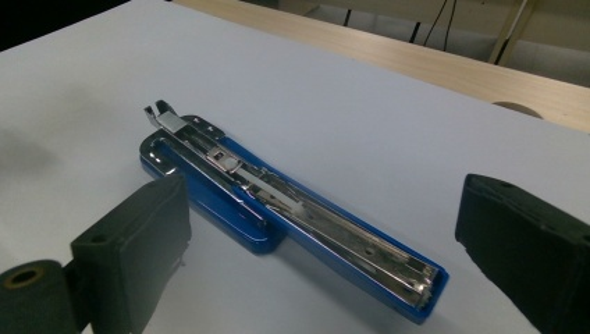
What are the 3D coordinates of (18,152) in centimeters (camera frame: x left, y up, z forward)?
(23.2, 1.3, 25.2)

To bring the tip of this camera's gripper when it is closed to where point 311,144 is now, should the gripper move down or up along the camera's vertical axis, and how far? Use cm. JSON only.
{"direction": "up", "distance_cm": 2.6}

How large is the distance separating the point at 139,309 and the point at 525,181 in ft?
0.741

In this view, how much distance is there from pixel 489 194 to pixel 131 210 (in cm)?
9.1

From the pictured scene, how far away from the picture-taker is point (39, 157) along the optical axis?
246 millimetres

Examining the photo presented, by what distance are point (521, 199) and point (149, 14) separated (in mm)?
501

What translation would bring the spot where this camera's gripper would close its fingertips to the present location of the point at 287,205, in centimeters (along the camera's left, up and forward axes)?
(1.2, -1.2, 4.6)

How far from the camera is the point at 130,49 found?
36.5cm

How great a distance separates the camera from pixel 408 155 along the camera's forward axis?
0.714 ft

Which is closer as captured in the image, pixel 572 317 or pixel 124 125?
pixel 572 317

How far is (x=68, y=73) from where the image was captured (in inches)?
13.24

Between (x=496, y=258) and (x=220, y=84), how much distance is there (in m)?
0.275

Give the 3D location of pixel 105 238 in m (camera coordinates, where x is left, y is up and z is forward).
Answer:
(0.038, -0.014, 0.060)

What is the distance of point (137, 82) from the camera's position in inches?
12.31

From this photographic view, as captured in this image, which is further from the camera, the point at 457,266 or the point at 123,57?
the point at 123,57

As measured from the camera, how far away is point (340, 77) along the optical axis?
290 millimetres

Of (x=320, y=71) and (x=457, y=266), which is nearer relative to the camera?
(x=457, y=266)

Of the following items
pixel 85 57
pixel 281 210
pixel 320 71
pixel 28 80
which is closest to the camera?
pixel 281 210

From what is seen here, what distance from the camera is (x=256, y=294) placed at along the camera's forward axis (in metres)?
0.161

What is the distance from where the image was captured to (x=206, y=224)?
0.192 metres

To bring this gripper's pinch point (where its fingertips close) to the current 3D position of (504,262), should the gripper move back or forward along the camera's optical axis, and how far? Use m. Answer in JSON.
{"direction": "back", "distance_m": 0.037}

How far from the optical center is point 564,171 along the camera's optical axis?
0.197 metres

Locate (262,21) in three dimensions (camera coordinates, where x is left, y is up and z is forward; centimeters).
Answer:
(4.6, 21.2, 43.7)

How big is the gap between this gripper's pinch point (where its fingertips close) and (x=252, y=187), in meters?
0.066

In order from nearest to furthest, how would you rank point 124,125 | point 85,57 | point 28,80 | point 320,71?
point 124,125 < point 320,71 < point 28,80 < point 85,57

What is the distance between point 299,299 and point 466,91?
0.859 feet

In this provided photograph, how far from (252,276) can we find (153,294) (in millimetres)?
103
